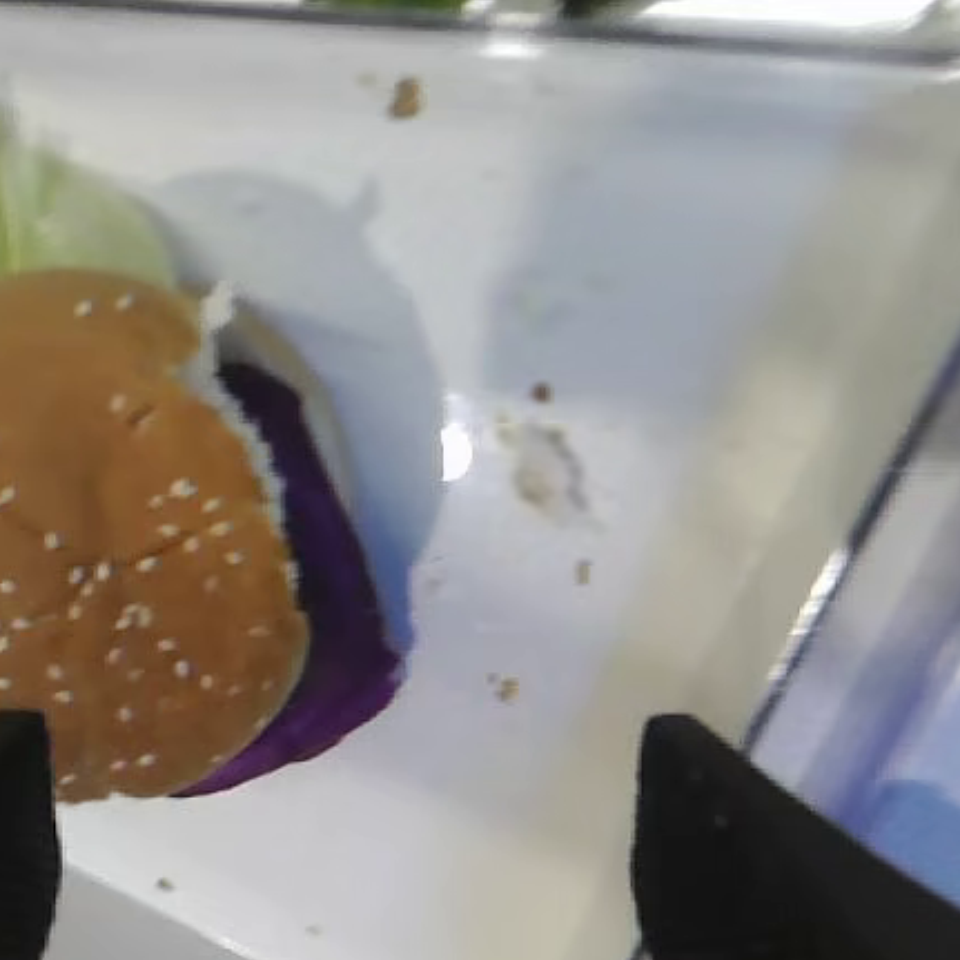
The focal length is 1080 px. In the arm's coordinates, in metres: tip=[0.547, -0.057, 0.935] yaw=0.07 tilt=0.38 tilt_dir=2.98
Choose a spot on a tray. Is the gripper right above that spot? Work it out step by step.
Tray: pixel (402, 898)
Spot straight below the gripper: (533, 521)
Offset right in the picture ≈ -0.025 m
Offset up in the picture ≈ -0.095 m
Picture right, in the arm's axes = (cos(yaw), sin(yaw)) = (cos(0.07), sin(0.07)) = (0.998, 0.070)
Picture up, in the arm's axes = (-sin(yaw), cos(yaw)) = (-0.070, 0.998)
Move = offset right × picture right + offset up × picture up = -0.025 × (0.998, 0.070) + (-0.095) × (-0.070, 0.998) = (-0.018, -0.097) m
Goal = tip + move = (0.547, -0.057) + (-0.018, -0.097) = (0.529, -0.154) m
Distance to move = √((-0.018)² + (-0.097)²) = 0.099 m
Lined up (within 0.02 m)? 0.099 ≥ 0.02, so no
